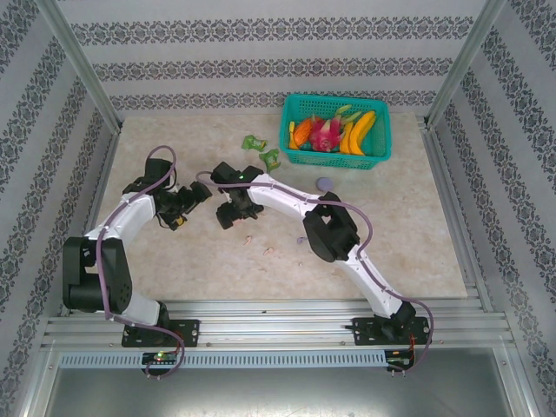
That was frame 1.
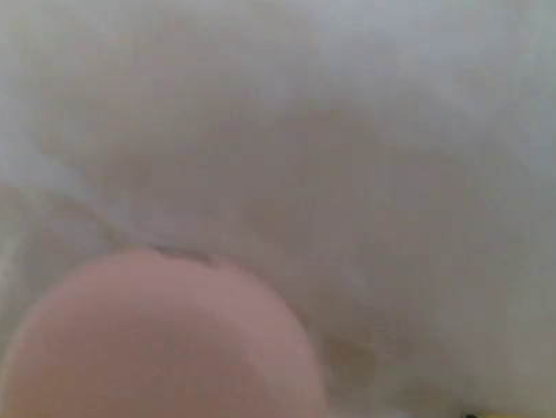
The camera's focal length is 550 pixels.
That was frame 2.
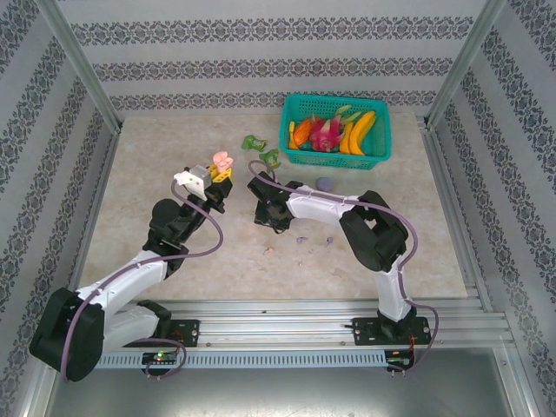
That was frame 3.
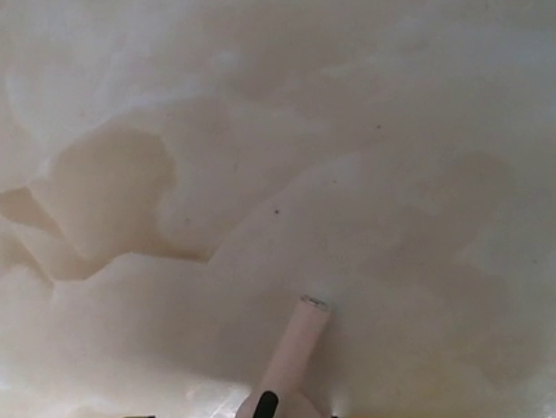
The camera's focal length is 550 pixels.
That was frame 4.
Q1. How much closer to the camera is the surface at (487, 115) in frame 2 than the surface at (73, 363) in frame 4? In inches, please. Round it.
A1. 1 inch

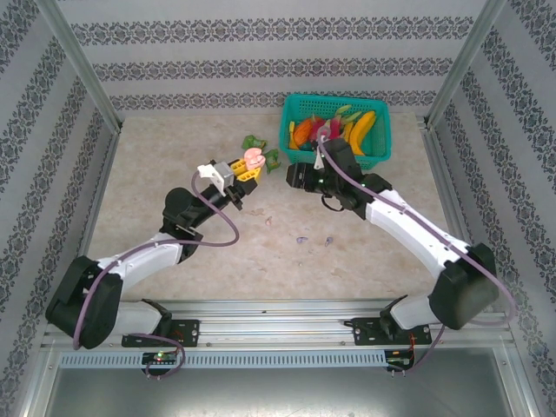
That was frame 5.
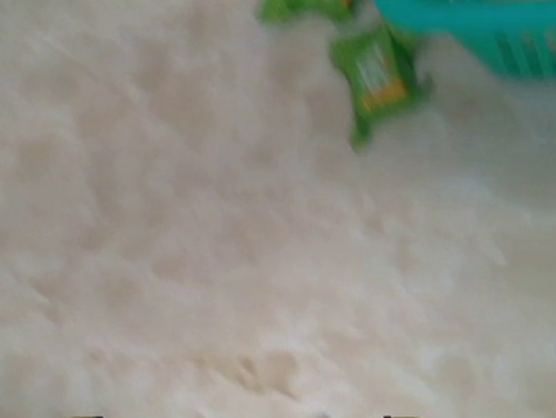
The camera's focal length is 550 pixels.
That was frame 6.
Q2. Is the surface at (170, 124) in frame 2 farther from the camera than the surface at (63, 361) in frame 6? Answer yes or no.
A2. No

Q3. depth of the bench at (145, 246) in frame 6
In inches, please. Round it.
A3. 16 inches

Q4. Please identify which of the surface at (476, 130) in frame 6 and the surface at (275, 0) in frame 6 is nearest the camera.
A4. The surface at (476, 130) in frame 6

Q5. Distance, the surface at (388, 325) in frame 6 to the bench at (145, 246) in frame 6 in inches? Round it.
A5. 8 inches

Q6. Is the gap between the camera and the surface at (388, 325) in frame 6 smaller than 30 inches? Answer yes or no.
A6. Yes

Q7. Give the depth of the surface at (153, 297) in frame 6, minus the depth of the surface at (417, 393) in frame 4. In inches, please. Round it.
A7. 12 inches

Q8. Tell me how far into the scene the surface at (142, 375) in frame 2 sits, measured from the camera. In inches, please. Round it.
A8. 3 inches

